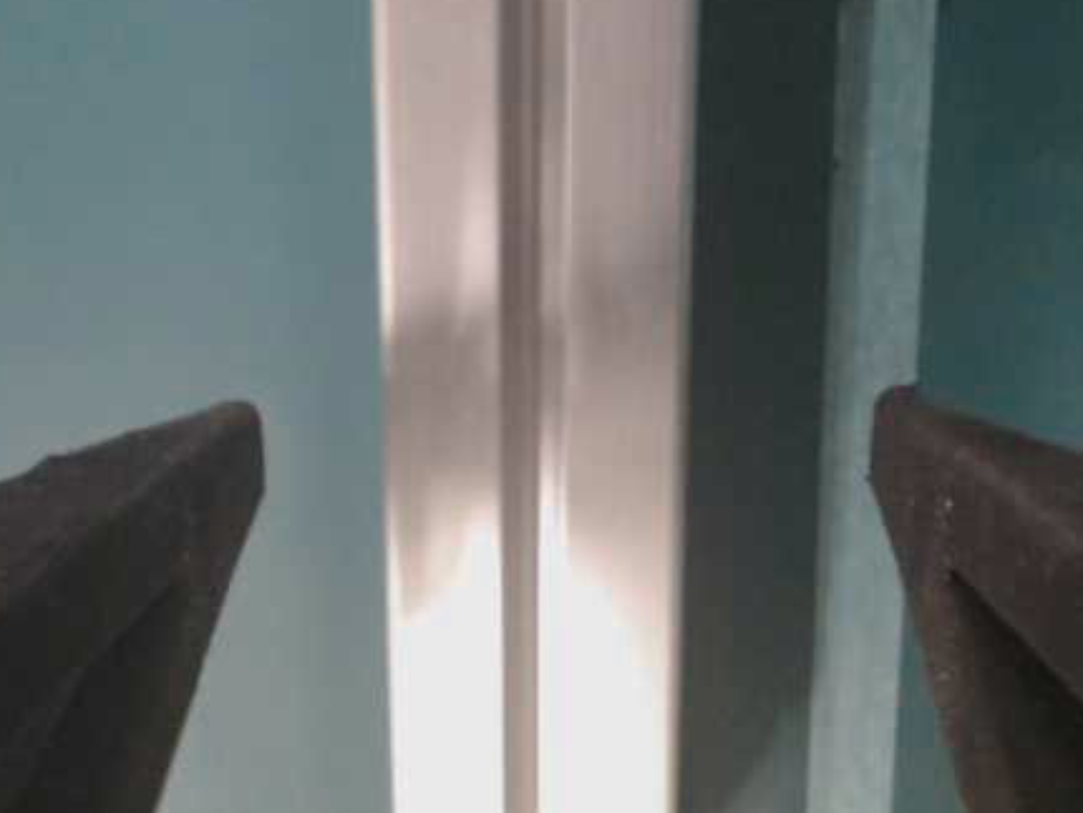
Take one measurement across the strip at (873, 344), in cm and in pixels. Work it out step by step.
Actual size ≈ 1.1 cm
Edge pixels: (826, 342), (916, 346)
Size in the image = √((916 - 826)² + (346 - 342)²) = 90 px
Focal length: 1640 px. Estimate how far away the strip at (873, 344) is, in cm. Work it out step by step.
Depth = focal length × actual size / size in the image = 1640 × 1.1 / 90 = 20.0 cm
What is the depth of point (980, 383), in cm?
20.0
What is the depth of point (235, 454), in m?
0.143
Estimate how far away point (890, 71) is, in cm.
19.1
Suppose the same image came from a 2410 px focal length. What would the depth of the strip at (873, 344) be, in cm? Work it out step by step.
Depth = focal length × actual size / size in the image = 2410 × 1.1 / 90 = 29.5 cm
